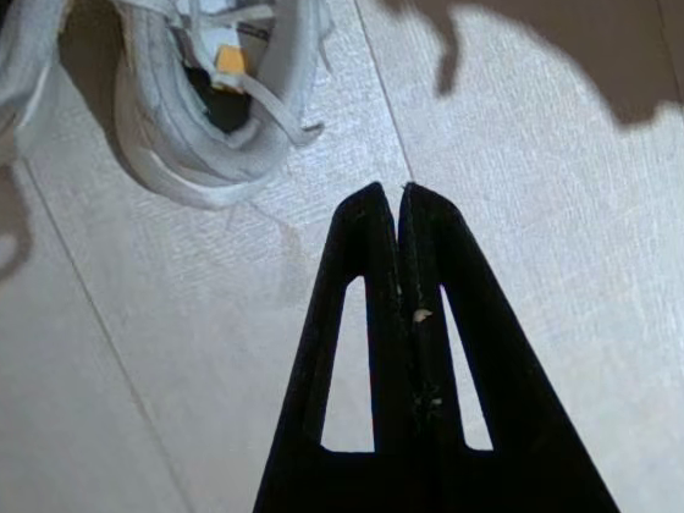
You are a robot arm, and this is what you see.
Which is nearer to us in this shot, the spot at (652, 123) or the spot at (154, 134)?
spot at (154, 134)
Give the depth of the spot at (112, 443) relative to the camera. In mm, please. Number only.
463
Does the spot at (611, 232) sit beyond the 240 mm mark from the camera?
yes
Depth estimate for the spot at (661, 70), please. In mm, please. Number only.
522
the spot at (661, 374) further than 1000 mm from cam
no
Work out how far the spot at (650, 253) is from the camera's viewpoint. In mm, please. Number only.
552
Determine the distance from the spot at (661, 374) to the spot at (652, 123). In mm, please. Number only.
185
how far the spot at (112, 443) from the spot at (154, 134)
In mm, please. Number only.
203
